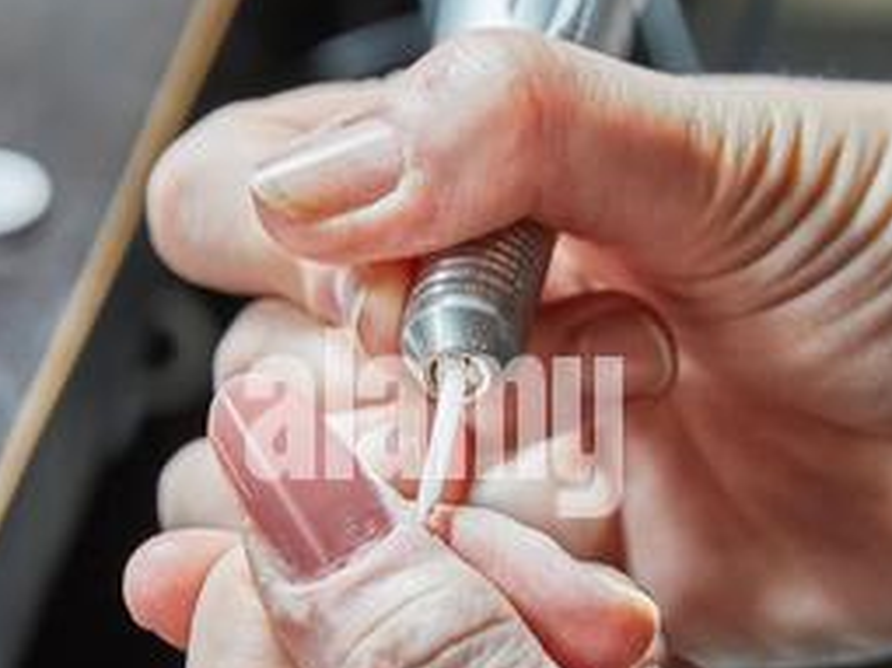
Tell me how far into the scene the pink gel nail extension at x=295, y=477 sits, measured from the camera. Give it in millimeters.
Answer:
Around 289 millimeters.
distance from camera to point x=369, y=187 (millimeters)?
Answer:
Close to 320 millimeters.
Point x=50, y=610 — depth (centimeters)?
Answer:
Its depth is about 35.9 centimeters.
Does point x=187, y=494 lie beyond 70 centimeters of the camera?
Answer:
Nope
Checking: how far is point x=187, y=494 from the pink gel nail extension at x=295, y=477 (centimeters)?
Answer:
The distance is about 8.4 centimeters.
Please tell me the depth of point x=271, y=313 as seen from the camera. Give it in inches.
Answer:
The depth is 15.1 inches.
